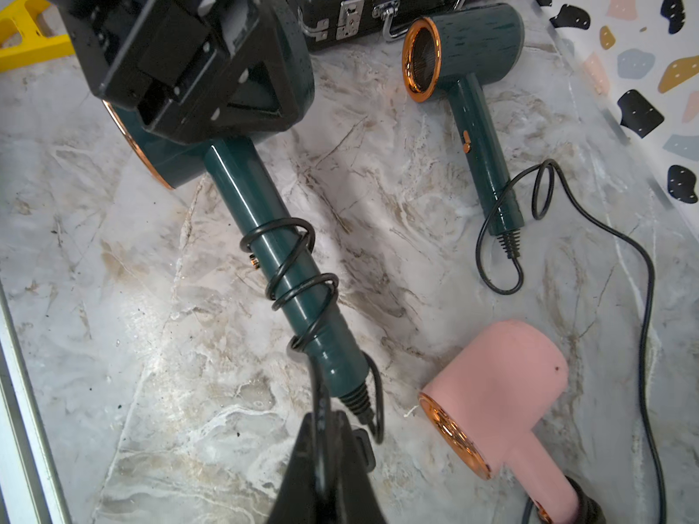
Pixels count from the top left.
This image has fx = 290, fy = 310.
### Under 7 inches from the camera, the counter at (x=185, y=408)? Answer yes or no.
No.

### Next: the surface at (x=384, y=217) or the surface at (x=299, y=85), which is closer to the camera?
The surface at (x=299, y=85).

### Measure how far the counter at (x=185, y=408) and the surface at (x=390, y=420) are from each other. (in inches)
About 7.8 inches.

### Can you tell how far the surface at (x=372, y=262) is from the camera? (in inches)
About 12.6 inches.

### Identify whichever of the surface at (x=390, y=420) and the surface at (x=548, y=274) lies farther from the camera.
The surface at (x=548, y=274).

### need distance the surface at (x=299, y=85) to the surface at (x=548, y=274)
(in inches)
About 13.2 inches.

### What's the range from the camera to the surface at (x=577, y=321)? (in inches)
About 13.7 inches.

